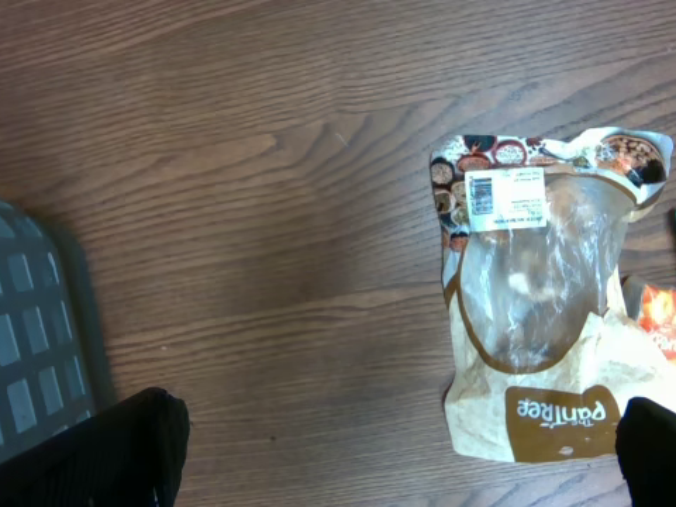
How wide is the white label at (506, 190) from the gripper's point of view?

~0.047 m

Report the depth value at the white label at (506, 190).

~0.286 m

